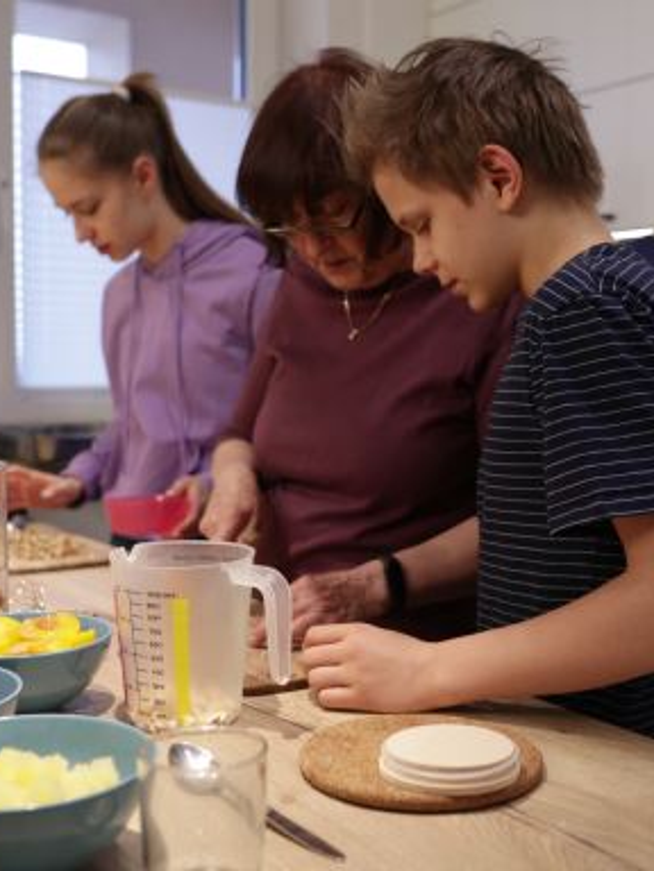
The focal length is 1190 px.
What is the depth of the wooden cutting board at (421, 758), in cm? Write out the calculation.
Endpoints: (298, 764), (545, 764)
Physical size ~ 16.3 cm
Apparent size = 545 - 298 = 247 px
Distance from the camera = focal length * physical size / apparent size = 1190 * 16.3 / 247 = 78.5 cm
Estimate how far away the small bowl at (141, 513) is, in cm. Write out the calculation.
Endpoints: (106, 516), (189, 510)
Physical size ~ 11.0 cm
Apparent size = sqrt((189 - 106)**2 + (516 - 510)**2) = 83 px
Distance from the camera = focal length * physical size / apparent size = 1190 * 11.0 / 83 = 157.7 cm
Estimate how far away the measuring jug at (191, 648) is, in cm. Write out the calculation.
Endpoints: (202, 540), (202, 729)
Physical size ~ 14.1 cm
Apparent size = 729 - 540 = 189 px
Distance from the camera = focal length * physical size / apparent size = 1190 * 14.1 / 189 = 88.8 cm
